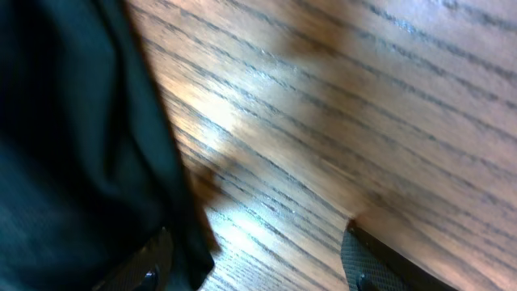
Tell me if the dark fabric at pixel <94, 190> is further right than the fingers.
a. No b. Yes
a. No
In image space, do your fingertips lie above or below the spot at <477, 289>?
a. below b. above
b. above
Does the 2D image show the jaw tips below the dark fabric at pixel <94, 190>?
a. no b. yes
b. yes
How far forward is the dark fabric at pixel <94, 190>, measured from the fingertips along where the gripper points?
11 millimetres
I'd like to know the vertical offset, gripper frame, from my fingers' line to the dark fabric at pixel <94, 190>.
14 millimetres up
